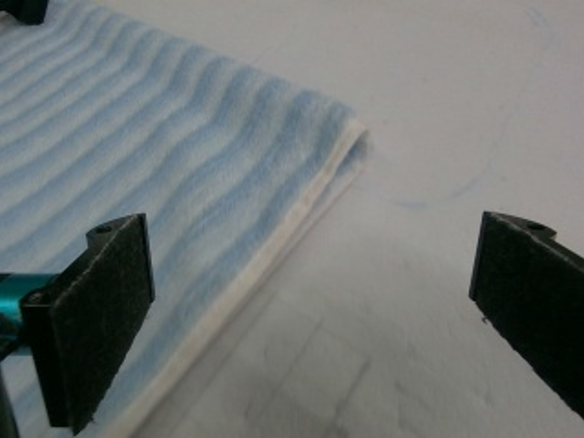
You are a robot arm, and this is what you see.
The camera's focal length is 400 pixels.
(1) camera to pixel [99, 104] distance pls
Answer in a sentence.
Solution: It's 213 millimetres away.
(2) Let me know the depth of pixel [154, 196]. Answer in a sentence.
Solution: Its depth is about 173 millimetres.
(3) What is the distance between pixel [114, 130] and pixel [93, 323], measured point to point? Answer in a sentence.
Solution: That's roughly 153 millimetres.
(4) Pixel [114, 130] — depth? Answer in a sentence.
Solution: It's 200 millimetres away.
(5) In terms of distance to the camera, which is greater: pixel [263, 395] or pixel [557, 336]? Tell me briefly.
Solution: Looks like pixel [263, 395].
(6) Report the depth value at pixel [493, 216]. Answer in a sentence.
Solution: The camera is 92 millimetres from pixel [493, 216].
